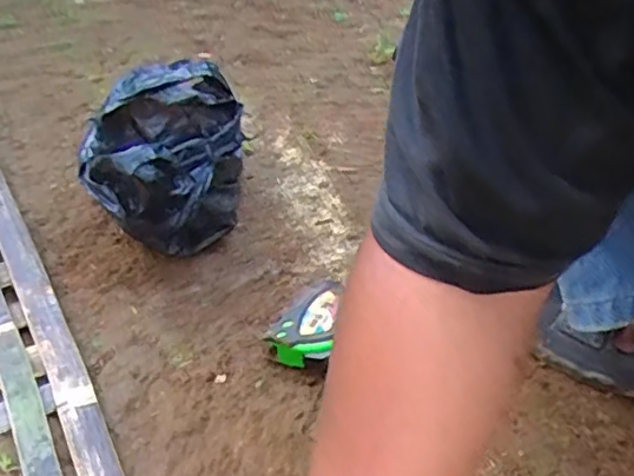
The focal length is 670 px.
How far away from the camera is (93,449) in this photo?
1.624 ft

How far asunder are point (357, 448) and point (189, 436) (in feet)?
0.812

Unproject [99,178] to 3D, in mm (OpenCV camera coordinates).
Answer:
(-191, -52, 588)

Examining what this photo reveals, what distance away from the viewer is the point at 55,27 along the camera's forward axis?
3.384ft

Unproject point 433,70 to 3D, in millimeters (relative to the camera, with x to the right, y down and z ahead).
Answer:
(48, -69, 275)

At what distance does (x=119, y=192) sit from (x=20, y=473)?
23.8 cm

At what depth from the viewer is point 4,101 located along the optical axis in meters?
0.858

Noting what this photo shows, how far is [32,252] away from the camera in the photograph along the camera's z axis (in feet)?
2.070

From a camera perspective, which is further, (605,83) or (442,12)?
(442,12)

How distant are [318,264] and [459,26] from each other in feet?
1.396

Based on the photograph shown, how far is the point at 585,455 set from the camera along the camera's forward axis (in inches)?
20.96

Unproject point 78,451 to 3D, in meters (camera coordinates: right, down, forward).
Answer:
(-0.177, 0.158, 0.495)

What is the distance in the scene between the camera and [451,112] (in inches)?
10.52

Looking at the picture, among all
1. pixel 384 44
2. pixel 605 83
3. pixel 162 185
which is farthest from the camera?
pixel 384 44

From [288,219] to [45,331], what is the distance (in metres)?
0.265

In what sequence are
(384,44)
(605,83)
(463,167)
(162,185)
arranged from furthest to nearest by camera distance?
(384,44) → (162,185) → (463,167) → (605,83)

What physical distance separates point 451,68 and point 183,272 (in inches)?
17.16

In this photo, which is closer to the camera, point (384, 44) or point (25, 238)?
point (25, 238)

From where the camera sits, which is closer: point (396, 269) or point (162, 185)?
point (396, 269)

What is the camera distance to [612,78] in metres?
0.240

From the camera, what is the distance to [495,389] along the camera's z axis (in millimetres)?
310

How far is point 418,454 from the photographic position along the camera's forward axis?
301 mm

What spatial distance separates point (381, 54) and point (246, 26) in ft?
0.703
